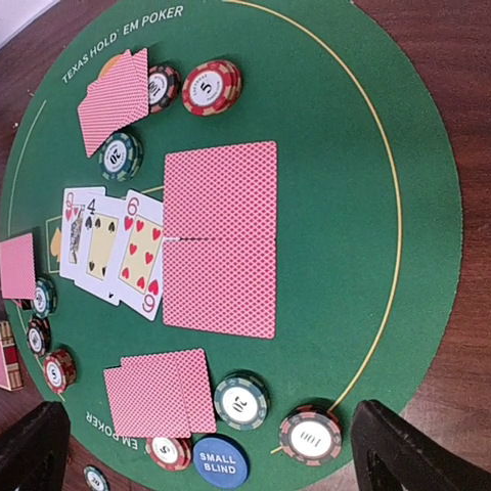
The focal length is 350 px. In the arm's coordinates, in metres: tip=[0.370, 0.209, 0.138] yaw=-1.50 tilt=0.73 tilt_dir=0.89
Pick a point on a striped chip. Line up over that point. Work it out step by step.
Striped chip: at (311, 434)
Spot straight below the gripper: (321, 342)
Error right in the picture: about -0.001 m
Error up in the picture: about -0.058 m
Picture right, in the arm's axes = (cos(yaw), sin(yaw)) = (cos(-1.50), sin(-1.50)) = (0.071, -0.997)
Picture up, in the arm's axes = (-sin(yaw), cos(yaw)) = (0.997, 0.071)
Move = error right * picture right + error up * picture up = -0.001 * (0.071, -0.997) + (-0.058) * (0.997, 0.071) = (-0.058, -0.003) m
Target = tip + move = (0.370, 0.209) + (-0.058, -0.003) = (0.312, 0.206) m
Distance to move = sqrt((-0.058)^2 + (-0.003)^2) = 0.058 m
Lined up to begin with (within 0.02 m)? 0.058 >= 0.02, so no
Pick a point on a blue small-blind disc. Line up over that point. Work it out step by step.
Blue small-blind disc: at (220, 461)
Spot straight below the gripper: (321, 342)
Error right in the picture: about -0.070 m
Error up in the picture: about -0.101 m
Picture right, in the arm's axes = (cos(yaw), sin(yaw)) = (cos(-1.50), sin(-1.50)) = (0.071, -0.997)
Picture up, in the arm's axes = (-sin(yaw), cos(yaw)) = (0.997, 0.071)
Move = error right * picture right + error up * picture up = -0.070 * (0.071, -0.997) + (-0.101) * (0.997, 0.071) = (-0.106, 0.063) m
Target = tip + move = (0.370, 0.209) + (-0.106, 0.063) = (0.264, 0.272) m
Distance to move = sqrt((-0.106)^2 + 0.063^2) = 0.123 m
Lined up to begin with (within 0.02 m)? 0.123 >= 0.02, so no
